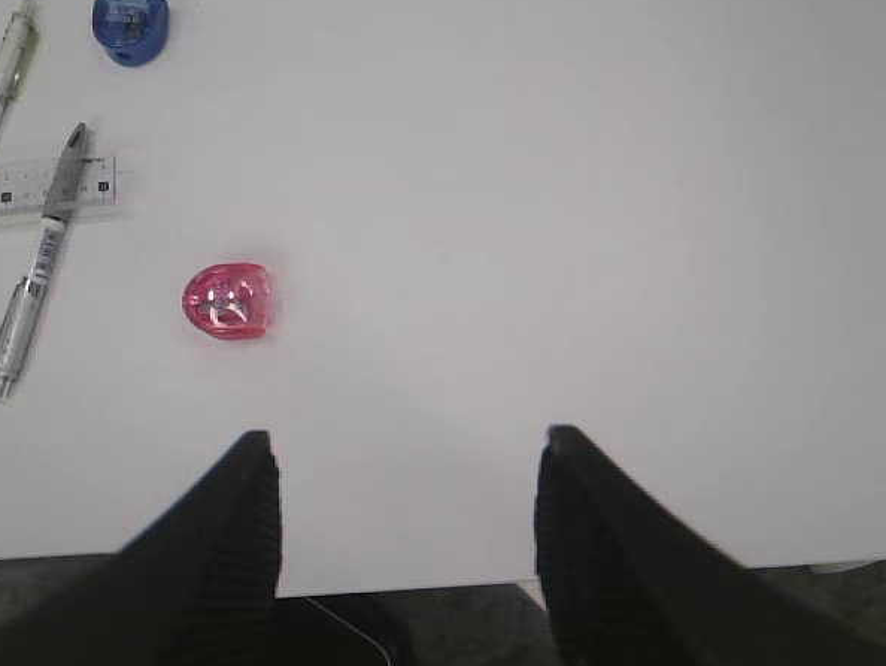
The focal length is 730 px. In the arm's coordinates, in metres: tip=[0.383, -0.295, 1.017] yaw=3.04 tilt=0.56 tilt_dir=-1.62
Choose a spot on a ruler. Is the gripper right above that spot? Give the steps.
Ruler: at (12, 188)
Spot straight below the gripper: (411, 414)
Gap right in the picture ≈ -0.205 m
Gap up in the picture ≈ 0.118 m
Picture right, in the arm's axes = (cos(yaw), sin(yaw)) = (cos(3.04), sin(3.04)) = (-0.995, 0.101)
Picture up, in the arm's axes = (-sin(yaw), cos(yaw)) = (-0.101, -0.995)
Move = gap right × picture right + gap up × picture up = -0.205 × (-0.995, 0.101) + 0.118 × (-0.101, -0.995) = (0.192, -0.138) m
Goal = tip + move = (0.383, -0.295) + (0.192, -0.138) = (0.575, -0.433) m
Length of the move = √(0.192² + (-0.138)²) = 0.236 m
Lined up (within 0.02 m)? 0.236 ≥ 0.02, so no
